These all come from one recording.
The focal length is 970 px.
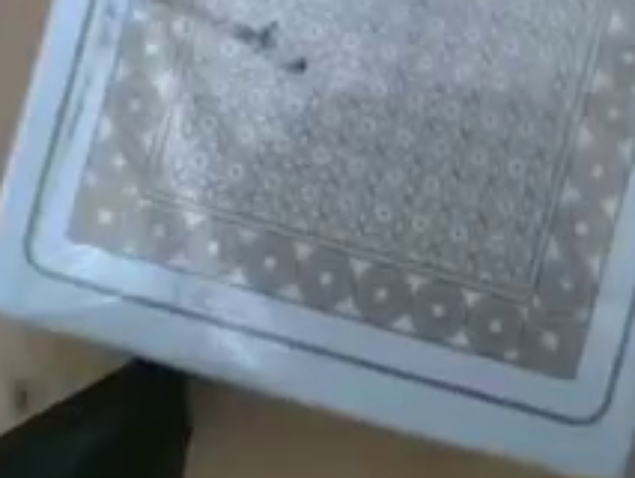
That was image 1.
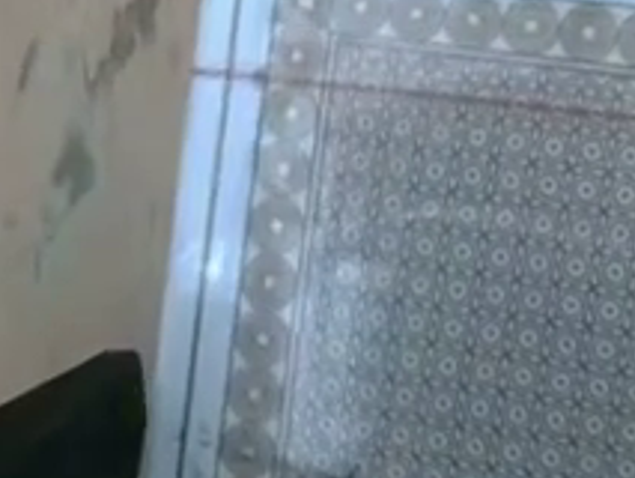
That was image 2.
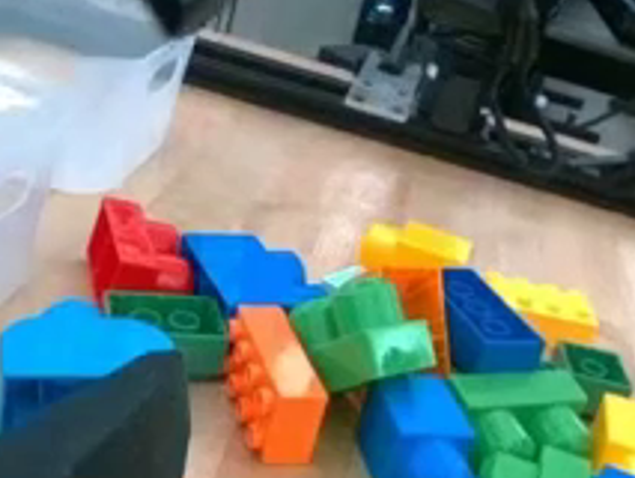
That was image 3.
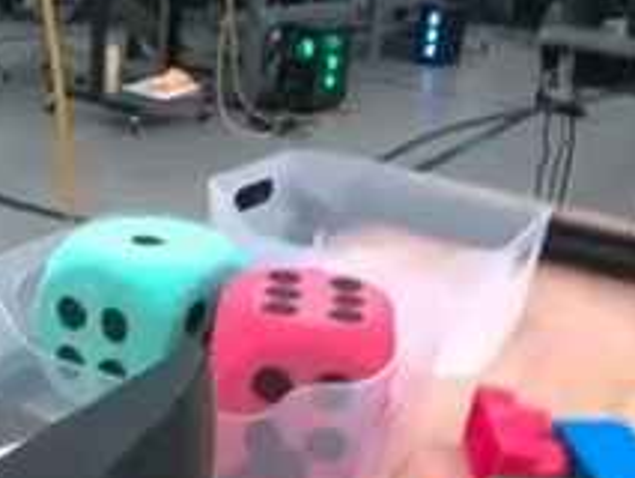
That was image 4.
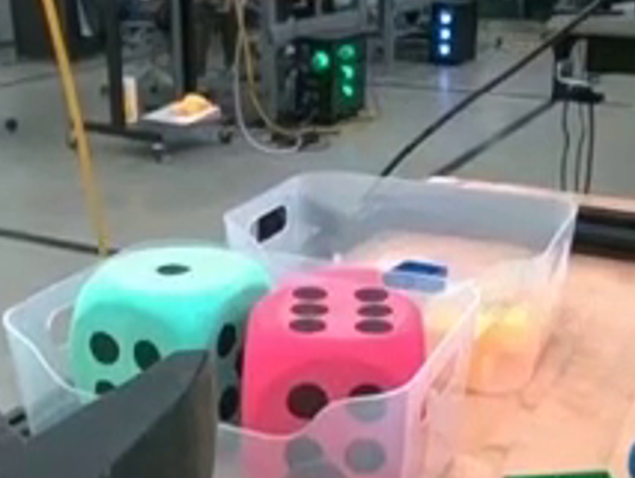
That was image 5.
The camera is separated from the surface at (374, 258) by 27.9 inches.
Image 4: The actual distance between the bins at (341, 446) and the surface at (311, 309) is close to 2.5 inches.
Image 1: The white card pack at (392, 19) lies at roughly 3.5 inches from the camera.
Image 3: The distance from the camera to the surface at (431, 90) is 29.4 inches.
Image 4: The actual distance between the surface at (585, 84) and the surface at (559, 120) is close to 5.4 inches.
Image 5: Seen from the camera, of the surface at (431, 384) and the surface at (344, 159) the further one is the surface at (344, 159).
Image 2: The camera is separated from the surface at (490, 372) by 3.5 inches.
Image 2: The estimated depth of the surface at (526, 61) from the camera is 3.4 inches.
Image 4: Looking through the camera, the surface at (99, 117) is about 178.8 inches away.
